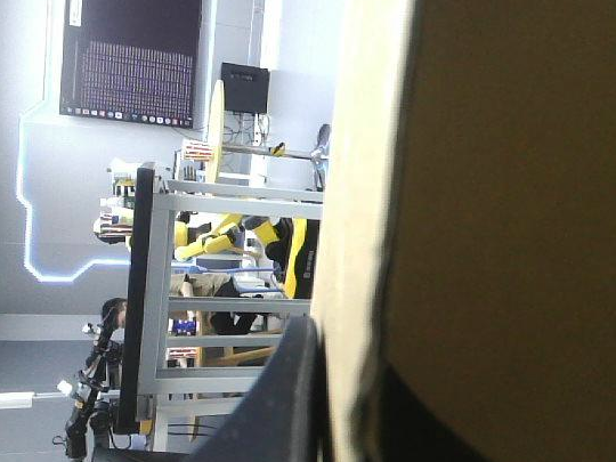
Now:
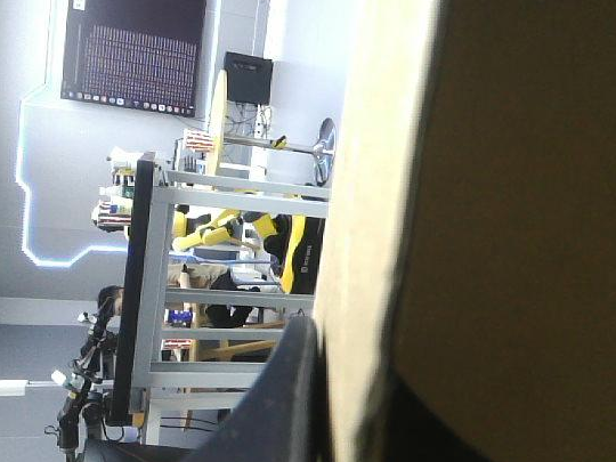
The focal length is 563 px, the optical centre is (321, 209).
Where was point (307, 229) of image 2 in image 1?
[308, 234]
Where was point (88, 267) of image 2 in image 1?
[91, 281]
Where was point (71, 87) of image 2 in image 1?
[69, 102]
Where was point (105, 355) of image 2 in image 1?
[111, 365]
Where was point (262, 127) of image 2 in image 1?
[261, 136]
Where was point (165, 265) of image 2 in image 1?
[168, 274]
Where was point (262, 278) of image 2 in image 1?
[265, 286]
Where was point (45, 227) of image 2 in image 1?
[47, 243]
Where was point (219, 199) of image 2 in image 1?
[220, 204]
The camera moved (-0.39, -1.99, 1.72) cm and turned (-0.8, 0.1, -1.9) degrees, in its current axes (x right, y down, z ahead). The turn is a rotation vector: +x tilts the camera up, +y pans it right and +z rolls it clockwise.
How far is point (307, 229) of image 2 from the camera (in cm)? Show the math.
Same point in image 1: (308, 234)
Lens distortion: small
With the camera's turn undone = (308, 234) rotated by (0.8, -0.1, 1.9) degrees = (306, 226)
Disparity in y = 226 - 229 = -3 px, too small to triangulate
Depth ≈ 379.9 cm
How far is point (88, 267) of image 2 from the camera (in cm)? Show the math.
Same point in image 1: (91, 281)
Lens distortion: small
With the camera's turn undone = (91, 281) rotated by (0.8, -0.1, 1.9) degrees = (88, 265)
Disparity in y = 265 - 267 = -2 px, too small to triangulate
Depth ≈ 695.8 cm
